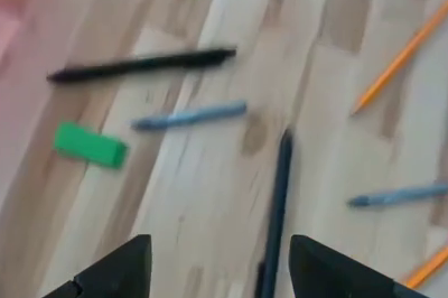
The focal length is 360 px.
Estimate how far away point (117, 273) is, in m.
0.078
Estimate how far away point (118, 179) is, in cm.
26.1
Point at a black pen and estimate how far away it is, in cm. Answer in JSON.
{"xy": [270, 264], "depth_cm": 26.2}
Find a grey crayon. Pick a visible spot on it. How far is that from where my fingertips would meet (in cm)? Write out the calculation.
Where the fingertips would meet: at (227, 253), depth ≈ 11.0 cm
Grey crayon: at (160, 121), depth ≈ 26.9 cm
Ahead = object depth - fingertip depth = 26.9 - 11.0 = 15.9 cm
Right of the fingertips ≈ -3.5 cm
Down from the fingertips ≈ -7.0 cm
Straight-line distance = sqrt(ahead^2 + right^2 + down^2) = sqrt(15.9^2 + (-3.5)^2 + (-7.0)^2) = 17.7 cm
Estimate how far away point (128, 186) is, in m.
0.261
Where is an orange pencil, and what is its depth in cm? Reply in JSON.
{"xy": [427, 30], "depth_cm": 31.9}
